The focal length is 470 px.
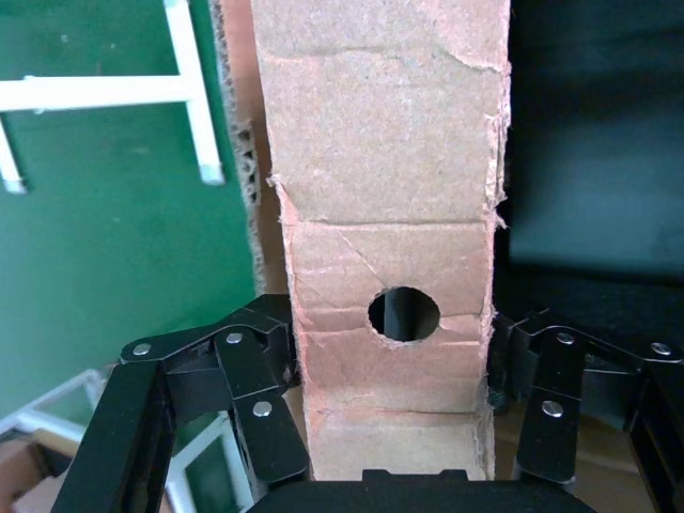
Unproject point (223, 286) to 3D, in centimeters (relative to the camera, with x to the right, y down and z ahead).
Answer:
(-35.6, 9.2, 141.2)

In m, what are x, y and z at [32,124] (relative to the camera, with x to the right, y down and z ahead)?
(-1.017, -0.434, 1.543)

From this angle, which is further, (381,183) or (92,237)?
(92,237)

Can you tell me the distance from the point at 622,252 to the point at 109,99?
94.2 cm

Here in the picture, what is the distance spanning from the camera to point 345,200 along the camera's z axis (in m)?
0.113

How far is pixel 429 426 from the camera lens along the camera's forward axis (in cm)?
13.1

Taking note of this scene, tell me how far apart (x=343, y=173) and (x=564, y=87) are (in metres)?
0.274

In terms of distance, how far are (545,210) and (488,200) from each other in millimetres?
273

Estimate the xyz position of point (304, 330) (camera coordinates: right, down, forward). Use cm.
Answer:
(-1.0, 2.0, 12.6)

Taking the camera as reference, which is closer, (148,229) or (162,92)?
(162,92)

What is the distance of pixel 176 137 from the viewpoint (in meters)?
1.254

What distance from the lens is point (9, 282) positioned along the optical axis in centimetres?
196.7

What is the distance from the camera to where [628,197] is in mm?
322

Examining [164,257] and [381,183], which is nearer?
[381,183]

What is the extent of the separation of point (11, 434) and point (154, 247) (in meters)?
0.744

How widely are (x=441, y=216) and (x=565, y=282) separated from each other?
288 mm

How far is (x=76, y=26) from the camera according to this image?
50.57 inches

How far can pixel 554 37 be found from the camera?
0.309 meters

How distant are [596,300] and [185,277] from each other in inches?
52.53

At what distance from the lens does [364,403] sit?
131 mm

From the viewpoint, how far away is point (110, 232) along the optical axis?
156.6 centimetres

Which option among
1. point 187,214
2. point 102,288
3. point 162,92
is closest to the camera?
point 162,92

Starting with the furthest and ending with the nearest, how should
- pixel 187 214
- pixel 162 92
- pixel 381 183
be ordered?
pixel 187 214
pixel 162 92
pixel 381 183
